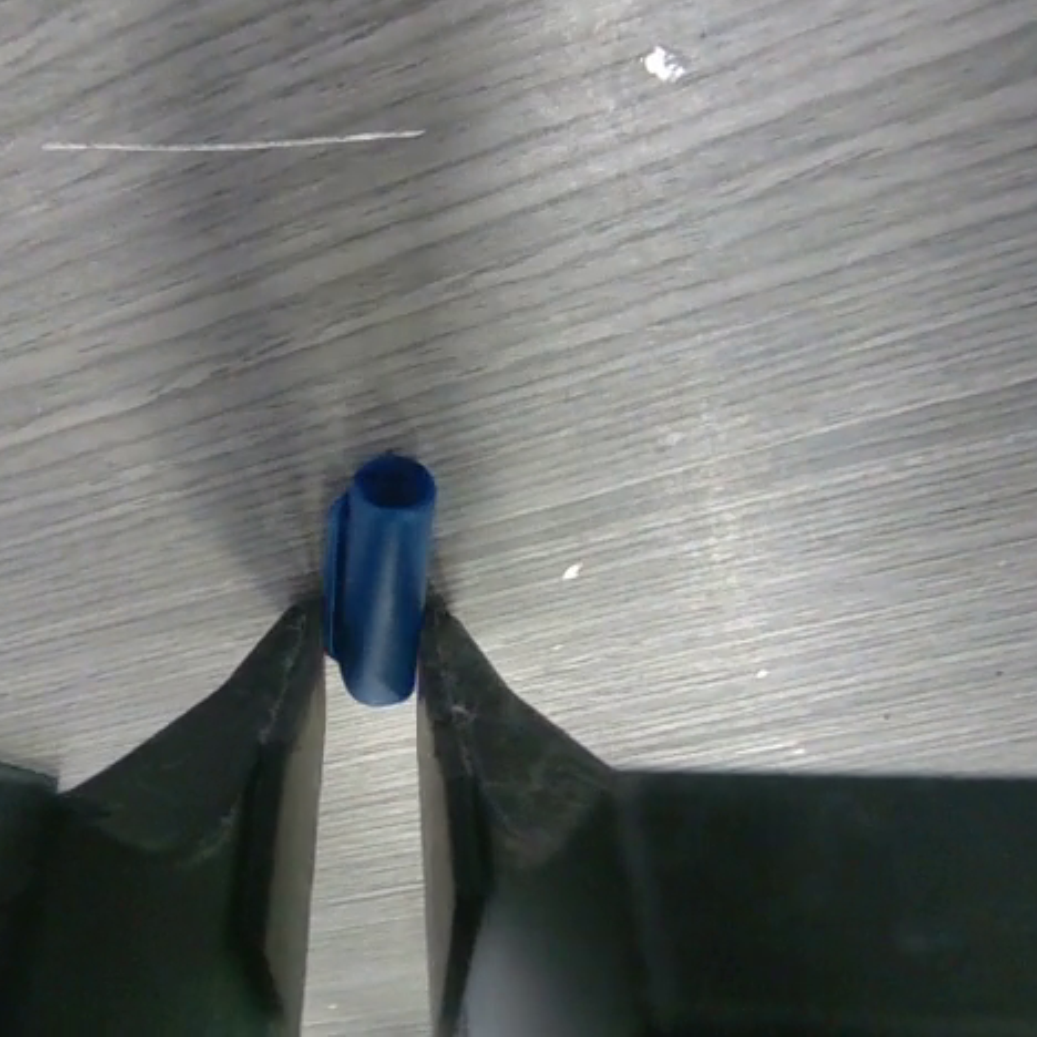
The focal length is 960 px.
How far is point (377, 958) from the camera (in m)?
0.255
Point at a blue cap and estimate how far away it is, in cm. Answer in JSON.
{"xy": [380, 561], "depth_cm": 12.6}
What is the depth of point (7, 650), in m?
0.152
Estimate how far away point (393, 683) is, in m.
0.144
